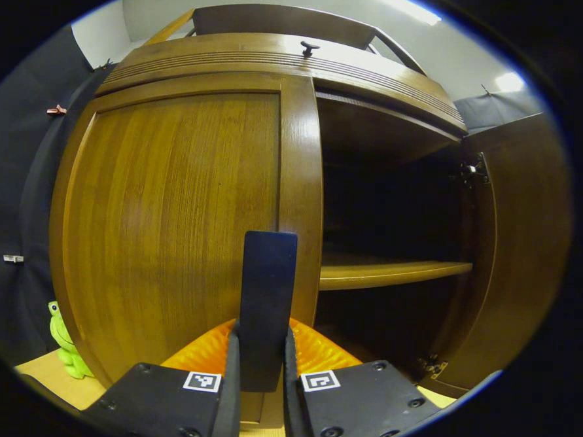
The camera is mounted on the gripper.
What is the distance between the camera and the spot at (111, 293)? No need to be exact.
I'd say 12 cm.
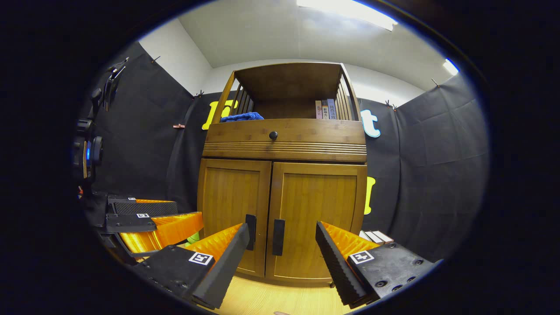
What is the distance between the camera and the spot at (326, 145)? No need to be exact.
I'd say 39 cm.
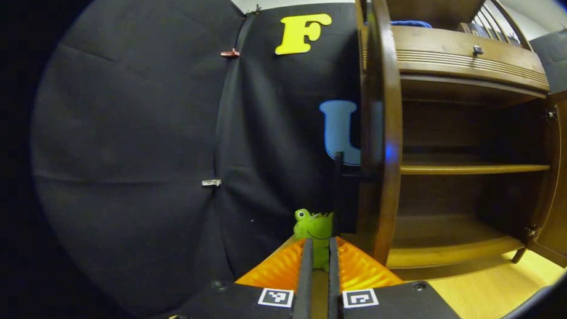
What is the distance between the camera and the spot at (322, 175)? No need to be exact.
I'd say 85 cm.
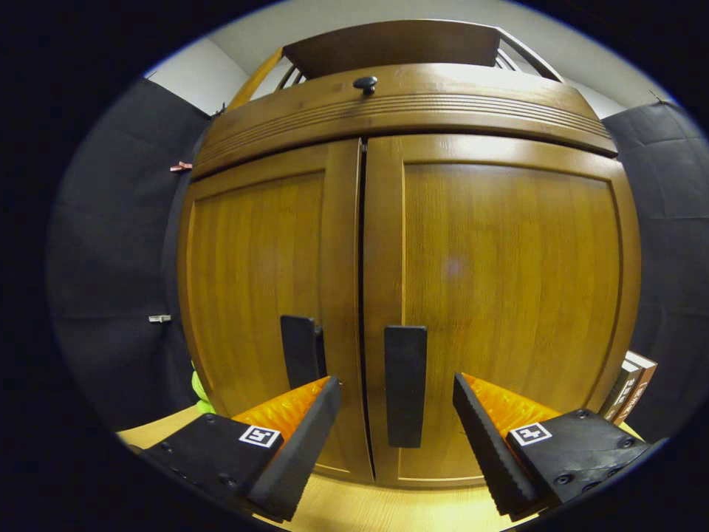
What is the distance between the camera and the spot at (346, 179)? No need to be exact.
I'd say 20 cm.
